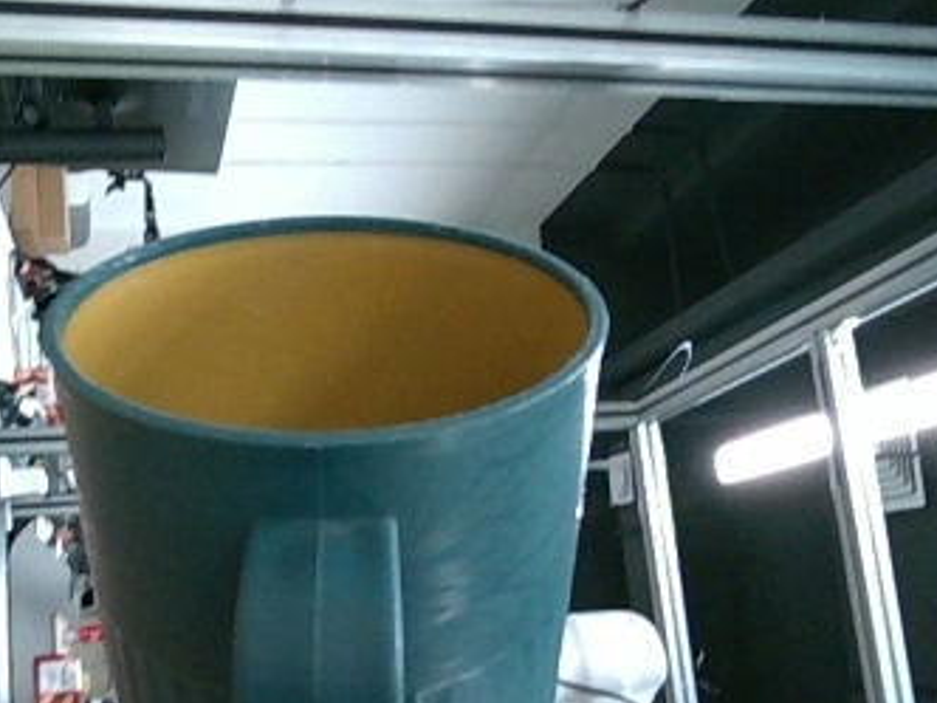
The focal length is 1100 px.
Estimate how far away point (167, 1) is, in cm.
62.2
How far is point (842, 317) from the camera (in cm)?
140.2
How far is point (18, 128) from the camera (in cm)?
128.5
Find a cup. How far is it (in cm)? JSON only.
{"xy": [354, 396], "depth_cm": 17.9}
